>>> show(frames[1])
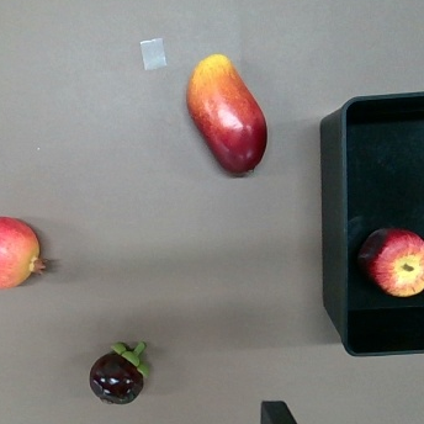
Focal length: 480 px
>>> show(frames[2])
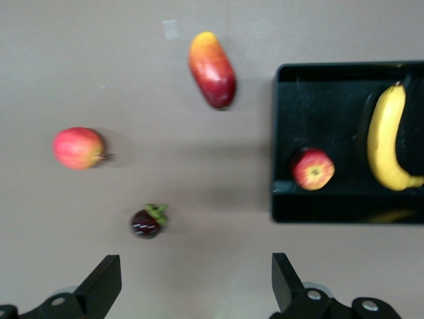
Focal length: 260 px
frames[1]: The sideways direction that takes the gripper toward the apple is right.
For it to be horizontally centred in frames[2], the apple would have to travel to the left.
